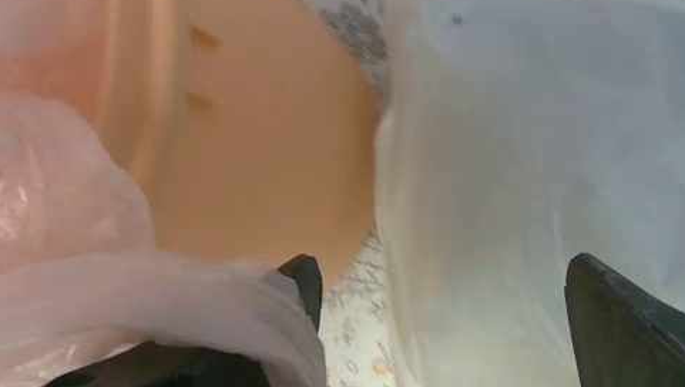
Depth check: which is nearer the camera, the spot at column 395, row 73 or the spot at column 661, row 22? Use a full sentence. In the comparison between the spot at column 395, row 73 and the spot at column 661, row 22, the closer to the camera is the spot at column 661, row 22.
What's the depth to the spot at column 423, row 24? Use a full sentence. The camera is separated from the spot at column 423, row 24 by 26.1 cm.
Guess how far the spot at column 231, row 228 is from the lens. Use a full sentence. The spot at column 231, row 228 has a depth from the camera of 21.7 cm.
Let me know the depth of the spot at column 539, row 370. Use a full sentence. The distance from the camera to the spot at column 539, row 370 is 20.7 cm.
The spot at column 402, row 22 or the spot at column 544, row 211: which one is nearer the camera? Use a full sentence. When the spot at column 402, row 22 and the spot at column 544, row 211 are compared by distance to the camera, the closer is the spot at column 544, row 211.
